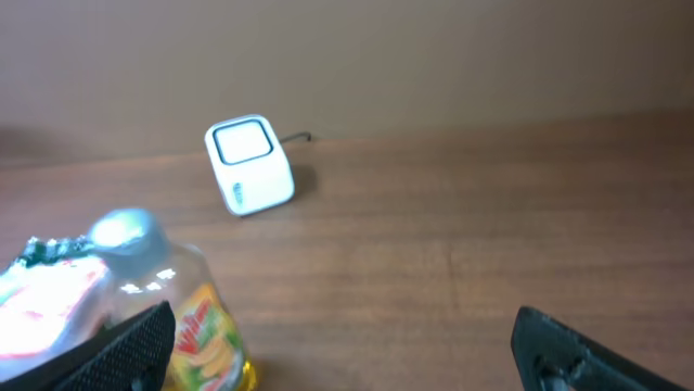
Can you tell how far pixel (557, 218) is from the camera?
14.9 in.
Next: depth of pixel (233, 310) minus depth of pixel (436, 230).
-2.4 in.
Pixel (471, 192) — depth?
17.3 in.
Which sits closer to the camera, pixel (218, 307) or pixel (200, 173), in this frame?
Pixel (218, 307).
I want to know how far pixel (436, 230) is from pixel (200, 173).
15.5 in.
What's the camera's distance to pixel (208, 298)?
8.3 in.
